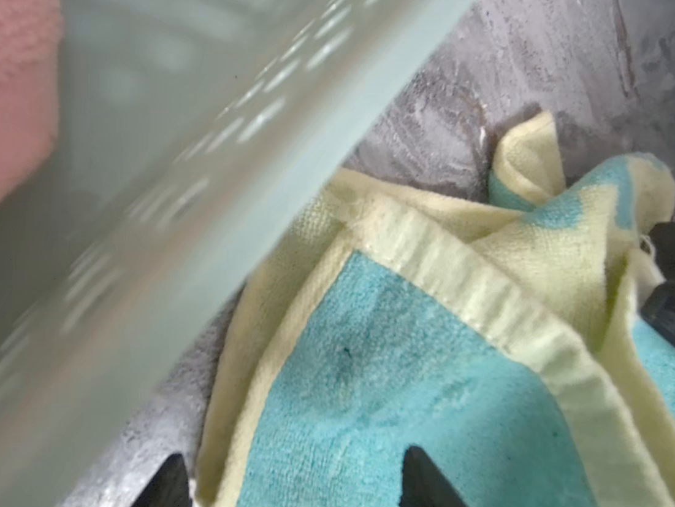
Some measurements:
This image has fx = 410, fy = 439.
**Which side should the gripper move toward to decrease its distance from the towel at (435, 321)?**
right

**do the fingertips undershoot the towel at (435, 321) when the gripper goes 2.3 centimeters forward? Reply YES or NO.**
YES

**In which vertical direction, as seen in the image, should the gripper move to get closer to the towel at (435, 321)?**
up

